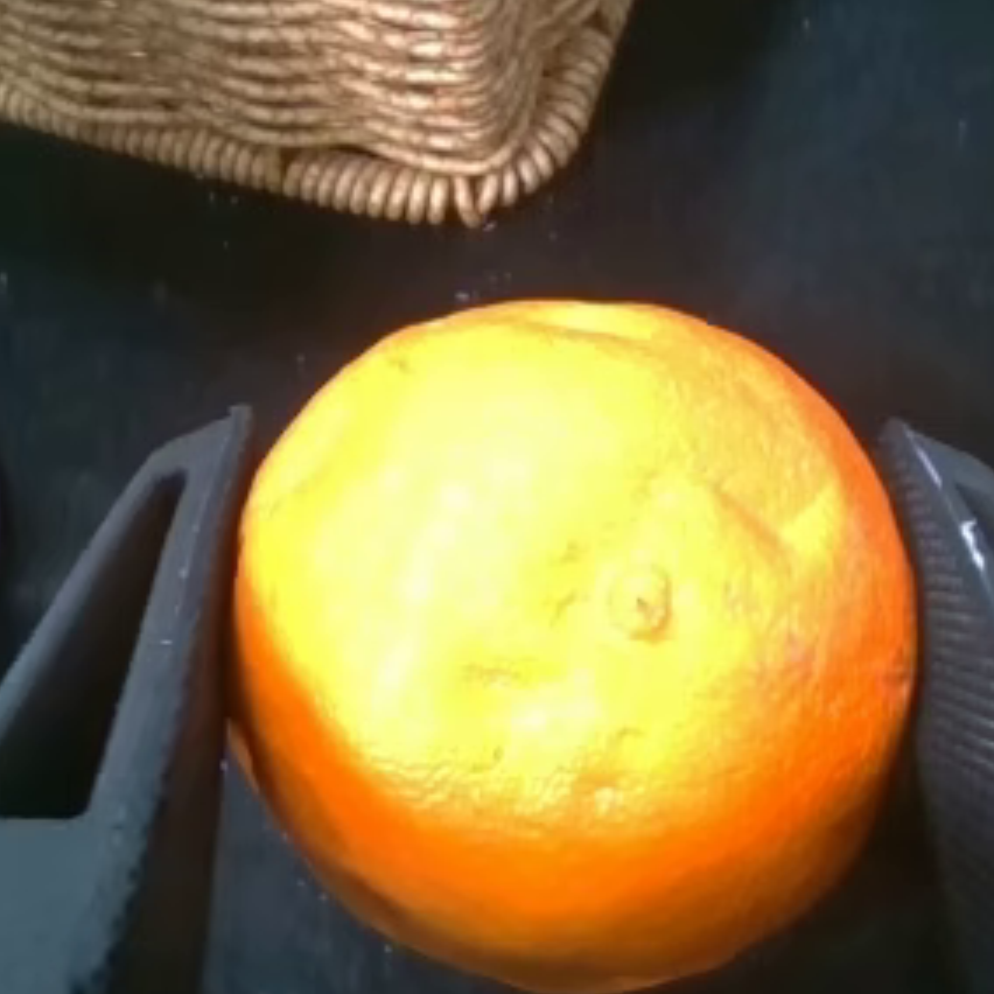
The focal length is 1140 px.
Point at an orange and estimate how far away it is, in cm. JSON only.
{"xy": [579, 617], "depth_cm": 9.6}
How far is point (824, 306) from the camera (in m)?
0.170
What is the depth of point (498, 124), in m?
0.161
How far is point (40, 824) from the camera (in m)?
0.082
